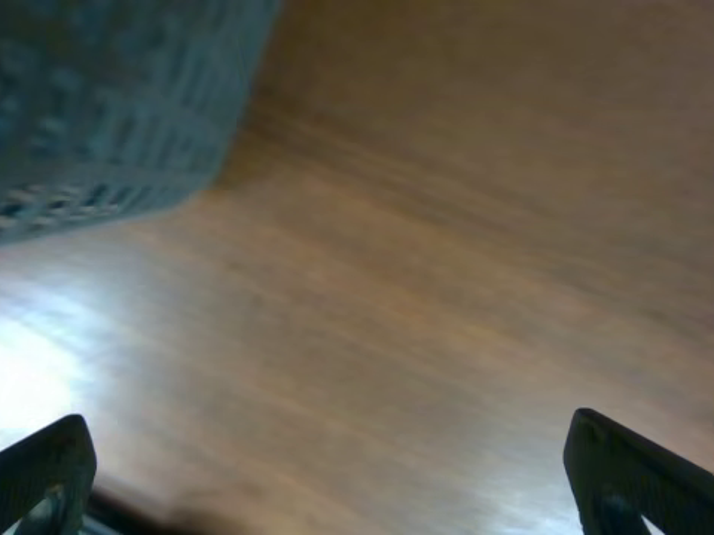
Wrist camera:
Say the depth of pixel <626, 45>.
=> approximately 0.327 m
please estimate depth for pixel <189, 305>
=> approximately 0.365 m
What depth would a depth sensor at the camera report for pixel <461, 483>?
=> approximately 0.359 m
